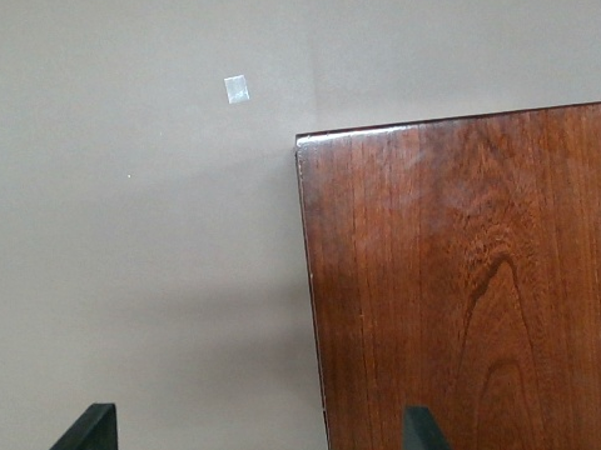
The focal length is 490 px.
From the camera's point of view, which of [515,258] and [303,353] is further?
[303,353]

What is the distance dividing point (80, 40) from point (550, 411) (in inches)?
24.27

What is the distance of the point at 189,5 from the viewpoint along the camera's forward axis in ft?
1.84

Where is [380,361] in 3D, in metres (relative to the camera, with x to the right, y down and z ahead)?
(0.065, 0.113, 0.399)

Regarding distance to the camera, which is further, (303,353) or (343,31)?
(303,353)

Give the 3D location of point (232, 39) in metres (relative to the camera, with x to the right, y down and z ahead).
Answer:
(-0.080, -0.216, 0.566)

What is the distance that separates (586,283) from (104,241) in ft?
1.68

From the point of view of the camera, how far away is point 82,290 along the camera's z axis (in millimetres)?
592

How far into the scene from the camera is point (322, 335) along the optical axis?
0.40m

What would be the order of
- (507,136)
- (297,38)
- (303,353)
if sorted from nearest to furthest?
(507,136)
(297,38)
(303,353)

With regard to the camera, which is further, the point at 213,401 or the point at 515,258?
the point at 213,401

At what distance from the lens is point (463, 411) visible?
0.41 meters

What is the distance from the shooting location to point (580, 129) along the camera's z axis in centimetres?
38.4

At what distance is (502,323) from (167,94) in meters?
0.43

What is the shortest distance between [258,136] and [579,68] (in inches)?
15.50

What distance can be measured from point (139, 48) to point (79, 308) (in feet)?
1.06

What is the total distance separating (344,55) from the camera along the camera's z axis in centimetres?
57.4

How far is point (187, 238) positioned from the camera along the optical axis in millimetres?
590

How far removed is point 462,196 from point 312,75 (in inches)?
10.58

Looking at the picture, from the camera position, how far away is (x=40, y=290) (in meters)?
0.59

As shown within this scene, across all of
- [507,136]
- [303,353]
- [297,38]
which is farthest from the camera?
[303,353]

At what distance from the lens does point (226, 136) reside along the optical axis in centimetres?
57.9

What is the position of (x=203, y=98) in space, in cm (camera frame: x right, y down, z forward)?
(-11.5, -15.0, 57.2)
